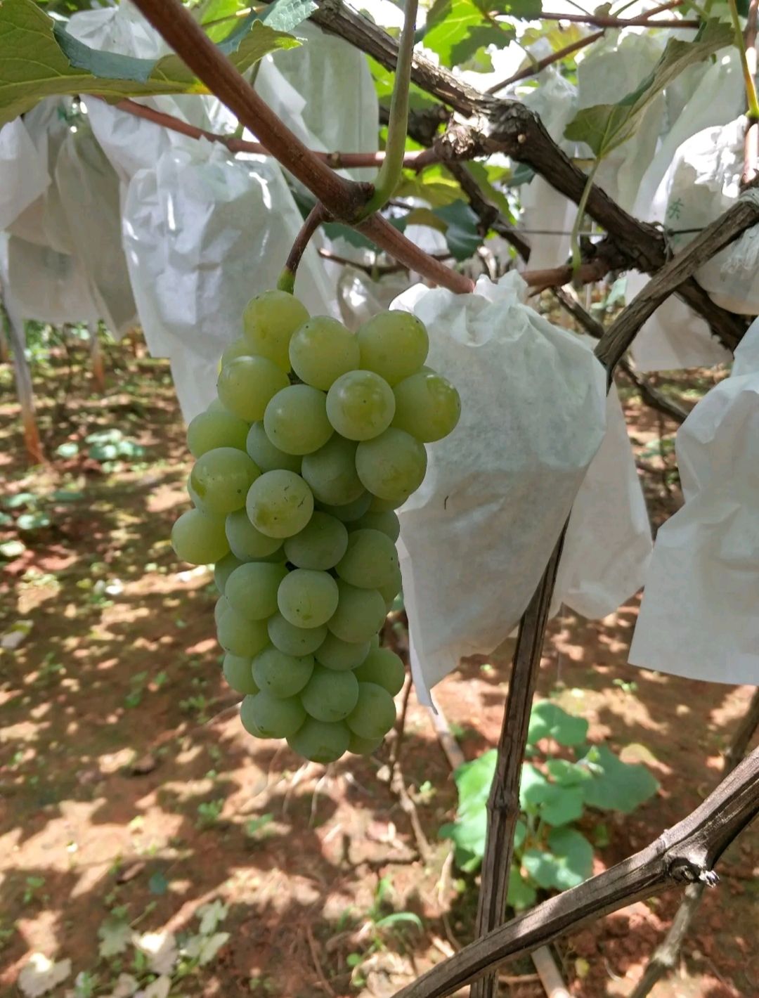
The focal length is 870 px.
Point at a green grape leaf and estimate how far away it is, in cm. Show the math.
Location: (637, 102)
Edges: (573, 140), (726, 24)
Span in the image = √((726 - 573)² + (140 - 24)²) = 192 px
Actual span ≈ 11.6 cm
Depth = focal length · actual span / span in the image = 870 · 11.6 / 192 = 52.6 cm
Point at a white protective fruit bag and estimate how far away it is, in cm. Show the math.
Location: (492, 468)
Edges: (426, 698), (519, 277)
Span in the image = √((519 - 426)² + (698 - 277)²) = 431 px
Actual span ≈ 22.8 cm
Depth = focal length · actual span / span in the image = 870 · 22.8 / 431 = 46.0 cm
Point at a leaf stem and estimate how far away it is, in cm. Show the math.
Location: (580, 218)
Edges: (573, 270), (597, 159)
Span in the image = √((597 - 573)² + (270 - 159)²) = 114 px
Actual span ≈ 6.8 cm
Depth = focal length · actual span / span in the image = 870 · 6.8 / 114 = 51.9 cm
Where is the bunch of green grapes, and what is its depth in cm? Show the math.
Location: (311, 514)
Edges: (299, 753), (323, 318)
Span in the image = √((323 - 299)² + (753 - 318)²) = 436 px
Actual span ≈ 19.2 cm
Depth = focal length · actual span / span in the image = 870 · 19.2 / 436 = 38.3 cm
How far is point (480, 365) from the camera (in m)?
0.450
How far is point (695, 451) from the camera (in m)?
0.471
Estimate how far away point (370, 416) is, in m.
0.347
